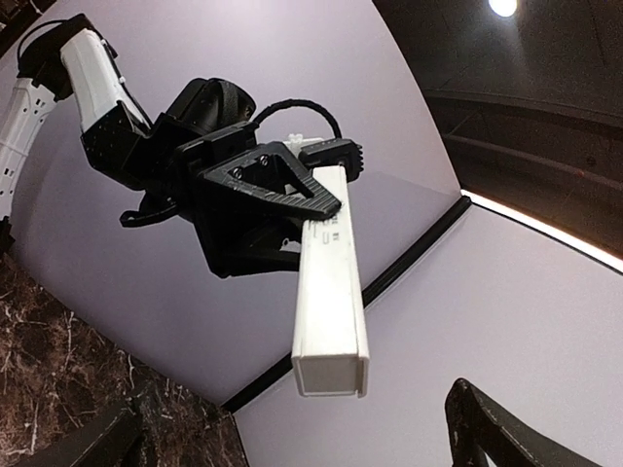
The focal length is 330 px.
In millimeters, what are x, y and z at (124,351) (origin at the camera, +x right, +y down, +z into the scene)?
(-396, 261, 638)

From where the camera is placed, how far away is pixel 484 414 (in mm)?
70

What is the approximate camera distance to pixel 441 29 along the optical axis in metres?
2.46

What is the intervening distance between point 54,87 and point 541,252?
3.324 ft

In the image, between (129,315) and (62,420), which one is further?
(129,315)

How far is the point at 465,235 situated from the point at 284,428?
70.7cm

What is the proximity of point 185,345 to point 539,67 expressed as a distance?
115.05 inches

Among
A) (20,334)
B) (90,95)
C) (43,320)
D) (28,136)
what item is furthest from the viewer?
(43,320)

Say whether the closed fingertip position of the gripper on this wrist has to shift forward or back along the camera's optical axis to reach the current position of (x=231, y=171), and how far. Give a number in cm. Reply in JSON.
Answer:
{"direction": "forward", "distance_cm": 9.2}

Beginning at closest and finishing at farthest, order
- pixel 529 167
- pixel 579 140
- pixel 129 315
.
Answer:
pixel 129 315 < pixel 579 140 < pixel 529 167

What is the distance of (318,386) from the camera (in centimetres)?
10.7

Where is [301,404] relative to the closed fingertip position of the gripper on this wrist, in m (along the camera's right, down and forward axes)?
(-0.003, 0.382, 0.684)

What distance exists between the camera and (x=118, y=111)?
10.66 inches

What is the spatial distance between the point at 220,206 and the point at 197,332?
645 mm

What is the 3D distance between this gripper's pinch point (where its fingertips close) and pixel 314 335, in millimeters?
23

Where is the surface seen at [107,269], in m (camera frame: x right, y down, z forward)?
(-0.405, 0.072, 0.610)

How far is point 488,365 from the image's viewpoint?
58.5cm

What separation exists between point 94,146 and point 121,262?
1.383 feet

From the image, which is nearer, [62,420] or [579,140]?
[62,420]

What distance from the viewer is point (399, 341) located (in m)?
0.76

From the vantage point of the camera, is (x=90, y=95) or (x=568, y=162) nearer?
(x=90, y=95)

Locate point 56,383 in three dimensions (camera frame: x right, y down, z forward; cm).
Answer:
(-39.8, 24.2, 40.2)

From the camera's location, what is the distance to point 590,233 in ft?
6.14

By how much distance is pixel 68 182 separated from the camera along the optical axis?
0.52 meters

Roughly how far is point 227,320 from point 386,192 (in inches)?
19.80

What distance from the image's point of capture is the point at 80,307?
61.0 cm

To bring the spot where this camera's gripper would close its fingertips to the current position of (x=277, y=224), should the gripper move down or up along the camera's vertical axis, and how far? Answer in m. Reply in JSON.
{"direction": "up", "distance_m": 0.059}
